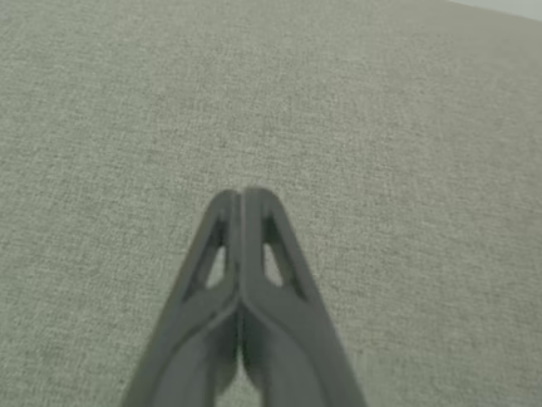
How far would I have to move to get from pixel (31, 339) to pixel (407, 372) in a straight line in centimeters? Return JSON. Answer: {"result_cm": 11.7}
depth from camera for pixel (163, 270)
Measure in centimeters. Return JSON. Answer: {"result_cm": 20.5}
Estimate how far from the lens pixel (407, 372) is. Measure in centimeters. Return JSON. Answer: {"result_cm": 19.8}
